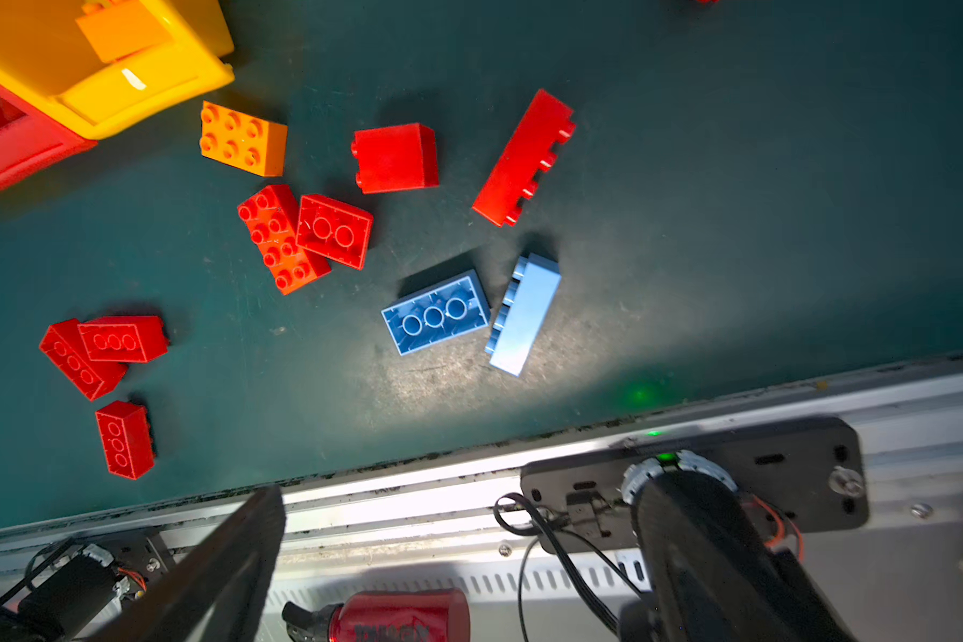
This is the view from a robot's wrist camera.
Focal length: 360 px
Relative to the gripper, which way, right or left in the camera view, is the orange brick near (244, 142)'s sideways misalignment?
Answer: left
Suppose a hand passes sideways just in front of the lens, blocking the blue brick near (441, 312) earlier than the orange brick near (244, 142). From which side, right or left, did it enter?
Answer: right
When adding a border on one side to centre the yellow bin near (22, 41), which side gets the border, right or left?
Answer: left
